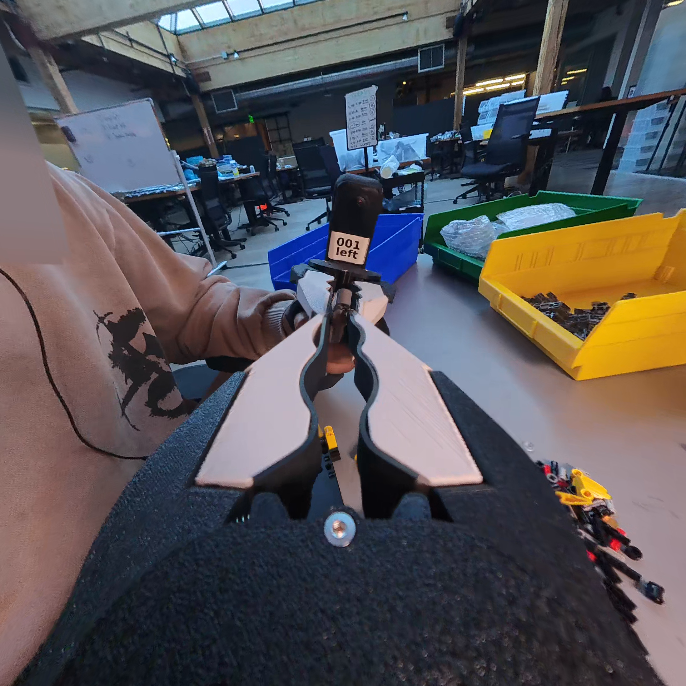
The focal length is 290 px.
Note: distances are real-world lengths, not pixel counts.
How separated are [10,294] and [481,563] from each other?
0.983 ft

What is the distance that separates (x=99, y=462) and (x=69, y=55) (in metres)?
7.307

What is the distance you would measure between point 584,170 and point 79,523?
20.914ft

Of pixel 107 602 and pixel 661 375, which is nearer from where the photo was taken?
pixel 107 602

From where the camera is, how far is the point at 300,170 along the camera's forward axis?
12.410ft

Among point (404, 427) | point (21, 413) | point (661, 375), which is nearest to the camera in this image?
point (404, 427)

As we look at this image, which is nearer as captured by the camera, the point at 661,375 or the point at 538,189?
the point at 661,375

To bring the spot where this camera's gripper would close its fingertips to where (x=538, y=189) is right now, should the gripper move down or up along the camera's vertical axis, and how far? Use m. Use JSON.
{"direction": "up", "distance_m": 1.868}

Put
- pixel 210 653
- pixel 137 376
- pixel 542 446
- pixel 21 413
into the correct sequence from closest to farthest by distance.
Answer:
pixel 210 653 < pixel 21 413 < pixel 542 446 < pixel 137 376

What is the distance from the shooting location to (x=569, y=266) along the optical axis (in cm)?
44.0

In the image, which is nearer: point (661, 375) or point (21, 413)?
point (21, 413)

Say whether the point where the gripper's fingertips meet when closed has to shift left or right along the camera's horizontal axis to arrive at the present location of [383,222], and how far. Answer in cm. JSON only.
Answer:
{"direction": "right", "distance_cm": 9.7}

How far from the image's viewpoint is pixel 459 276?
22.40 inches

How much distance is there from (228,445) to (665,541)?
0.287 meters

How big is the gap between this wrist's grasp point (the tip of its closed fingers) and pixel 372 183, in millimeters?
169

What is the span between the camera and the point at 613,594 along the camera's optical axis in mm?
169

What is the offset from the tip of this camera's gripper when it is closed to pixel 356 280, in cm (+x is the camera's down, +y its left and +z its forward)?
(-4.3, -1.2, 11.2)

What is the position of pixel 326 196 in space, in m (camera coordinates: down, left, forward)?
(-1.977, 0.225, 3.890)

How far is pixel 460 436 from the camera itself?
0.074 m

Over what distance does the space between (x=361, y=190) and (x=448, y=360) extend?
0.228m

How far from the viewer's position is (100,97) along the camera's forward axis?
4972 mm

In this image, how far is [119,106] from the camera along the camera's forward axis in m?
2.327

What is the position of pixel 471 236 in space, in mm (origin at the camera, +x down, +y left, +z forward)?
(-180, -218, 486)

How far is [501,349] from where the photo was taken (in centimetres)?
37.3

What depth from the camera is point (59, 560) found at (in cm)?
17.8

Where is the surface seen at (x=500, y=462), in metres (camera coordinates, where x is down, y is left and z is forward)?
(0.028, -0.037, 0.067)

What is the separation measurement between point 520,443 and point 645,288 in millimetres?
391
